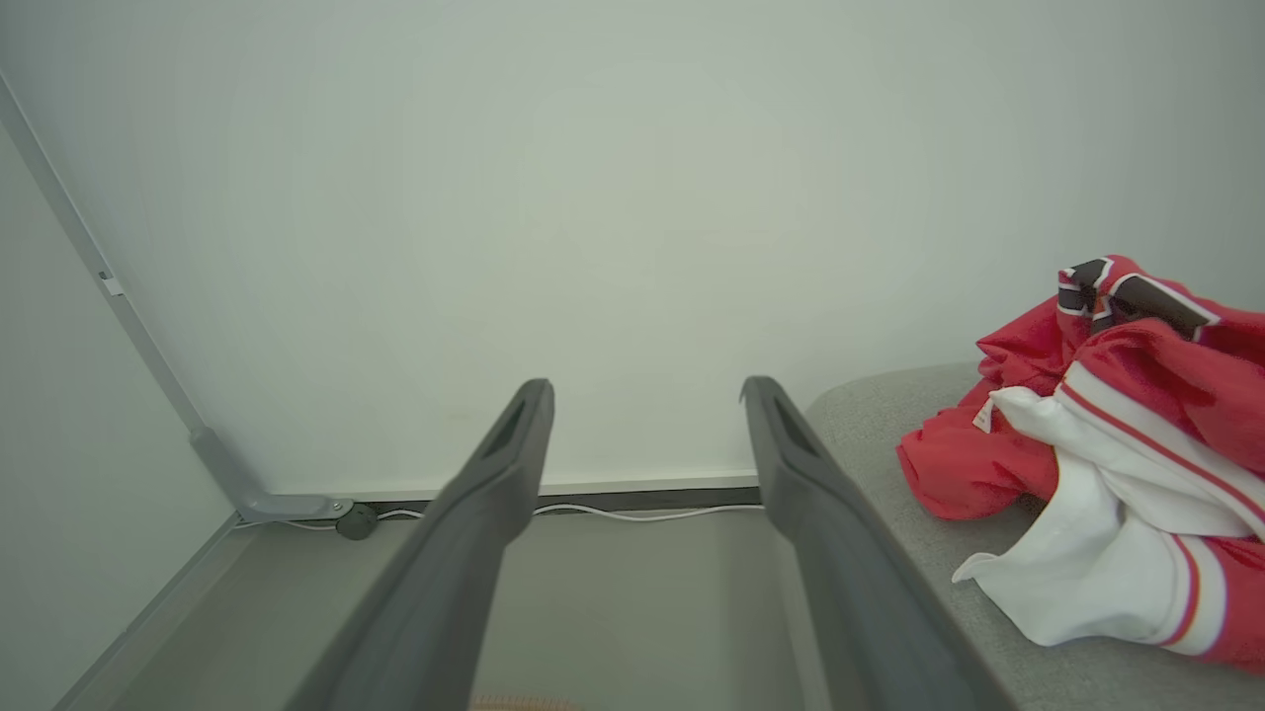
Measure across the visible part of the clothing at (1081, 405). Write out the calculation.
Real size ≈ 17.9 cm
Edges: (1081, 265), (1081, 636)
Size in the image = 636 - 265 = 371 px
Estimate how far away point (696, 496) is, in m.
0.731
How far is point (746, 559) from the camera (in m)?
0.657
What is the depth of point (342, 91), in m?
0.503
